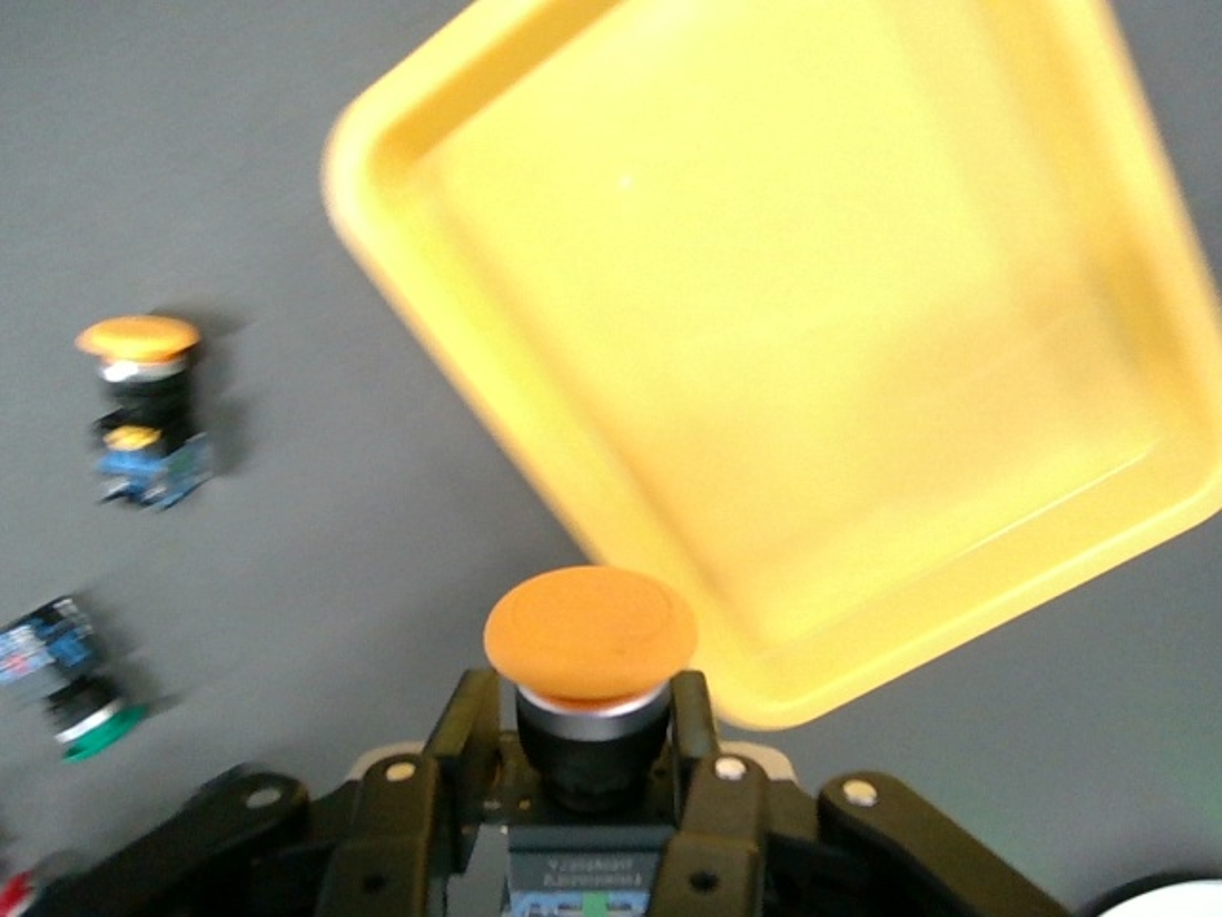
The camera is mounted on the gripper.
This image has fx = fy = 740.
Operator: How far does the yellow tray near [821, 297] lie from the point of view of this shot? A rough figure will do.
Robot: Close to 12 inches.
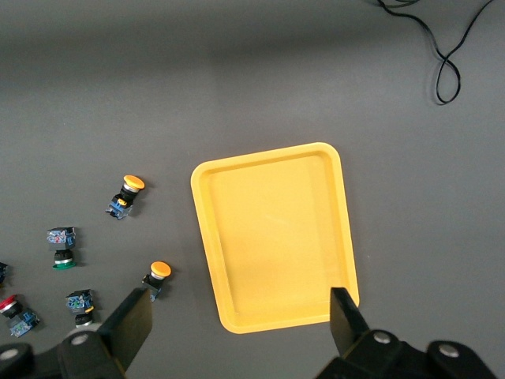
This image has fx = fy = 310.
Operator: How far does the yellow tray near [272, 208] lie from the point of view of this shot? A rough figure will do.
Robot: Close to 22 inches.
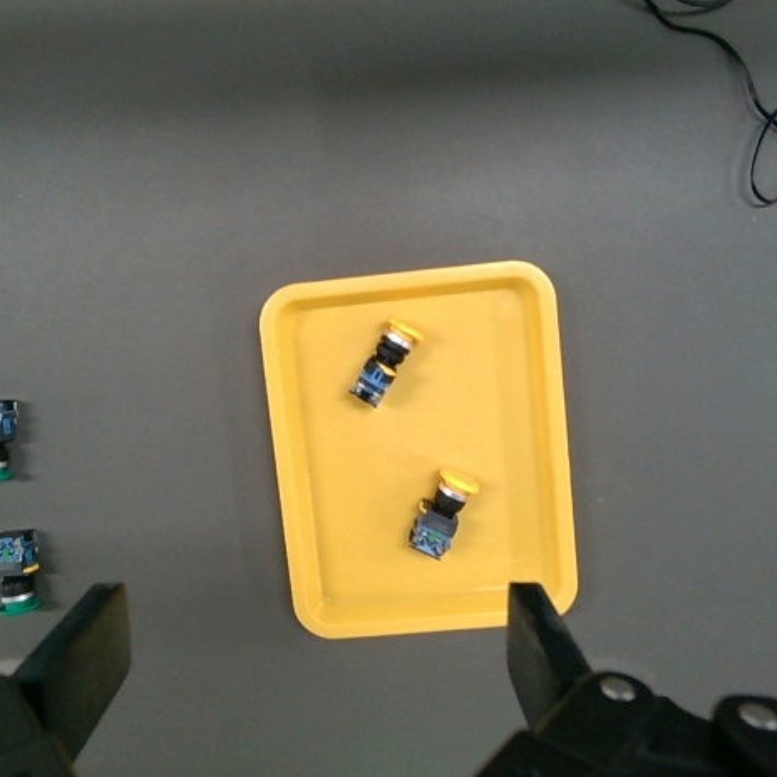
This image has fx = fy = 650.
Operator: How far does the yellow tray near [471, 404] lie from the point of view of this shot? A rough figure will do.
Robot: Close to 24 inches.
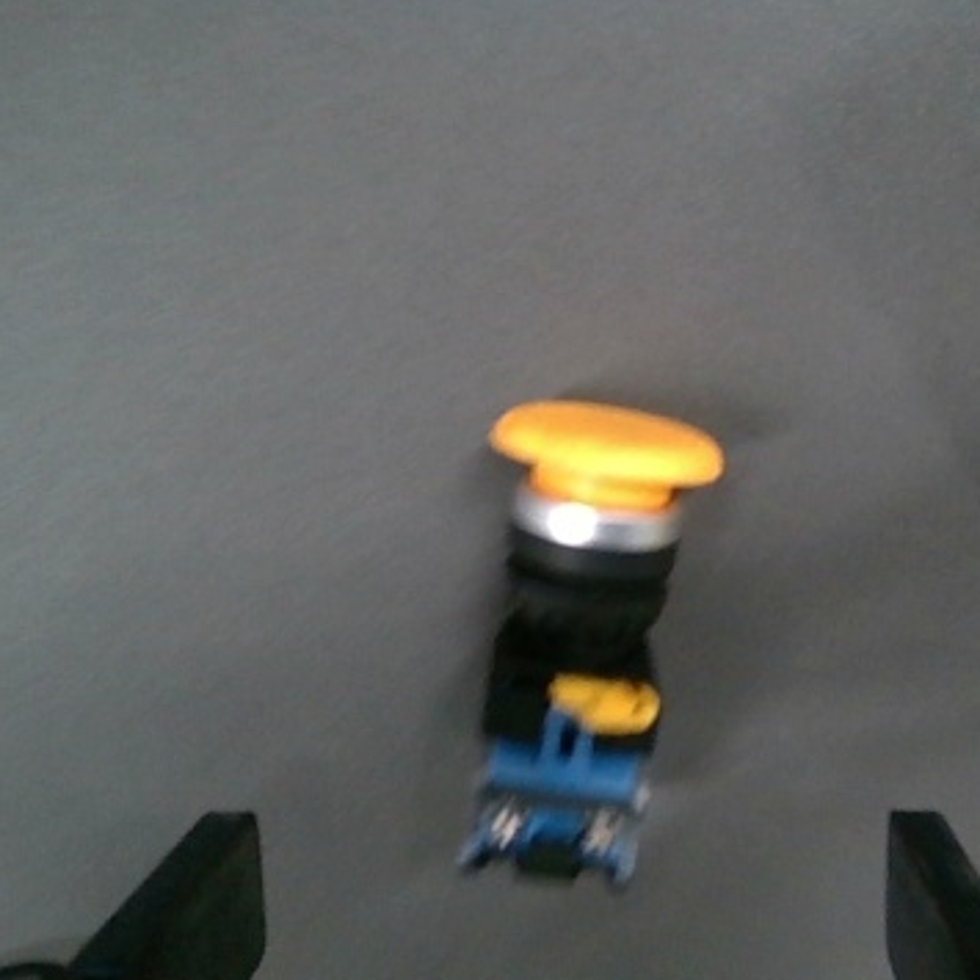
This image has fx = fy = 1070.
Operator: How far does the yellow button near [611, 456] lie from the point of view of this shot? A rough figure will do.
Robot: Close to 7 inches.
